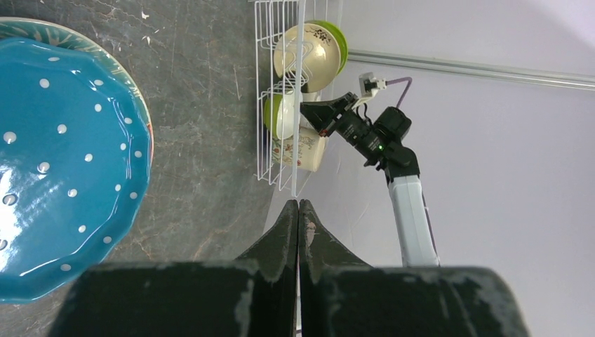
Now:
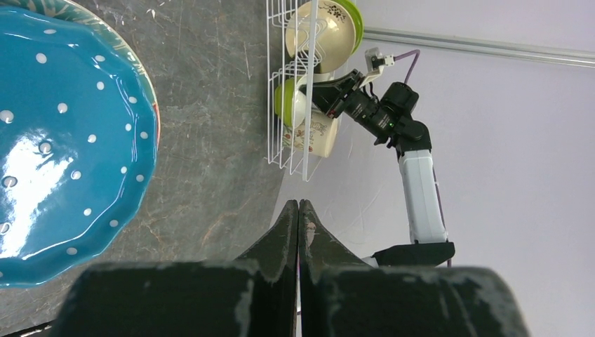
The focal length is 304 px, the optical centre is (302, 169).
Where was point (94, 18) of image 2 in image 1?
[94, 46]
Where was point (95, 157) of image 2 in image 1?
[91, 175]
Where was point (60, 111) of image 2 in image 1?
[60, 132]
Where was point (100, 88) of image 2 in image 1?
[98, 110]
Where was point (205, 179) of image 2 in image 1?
[196, 196]
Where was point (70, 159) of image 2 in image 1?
[67, 178]
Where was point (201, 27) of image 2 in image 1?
[193, 51]
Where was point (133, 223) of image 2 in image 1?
[125, 240]
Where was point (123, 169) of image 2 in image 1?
[118, 187]
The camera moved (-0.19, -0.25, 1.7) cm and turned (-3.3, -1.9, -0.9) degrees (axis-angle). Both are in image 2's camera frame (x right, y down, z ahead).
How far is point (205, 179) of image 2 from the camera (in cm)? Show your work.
Same point in image 1: (196, 196)
Lens distortion: small
Corrected for the turn = (196, 196) rotated by (3.3, 1.9, 0.9) degrees = (207, 177)
Parallax in x = 207 − 205 = 2 px, too small to triangulate
Depth by eye ≈ 49.6 cm
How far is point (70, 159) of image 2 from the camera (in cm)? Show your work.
Same point in image 1: (67, 178)
Lens distortion: small
Corrected for the turn = (67, 178) rotated by (3.3, 1.9, 0.9) degrees = (83, 157)
Parallax in x = 83 − 70 = 13 px
Pixels from centre = 83 − 302 = -219 px
Depth = (focal length × move right − pixels from centre × move ahead) ÷ parallax = (304 × (-0.19) − (-219) × 1.7) ÷ 13 = (-57.76 − (-372.3)) ÷ 13 = 314.54 ÷ 13 = 24.2 cm
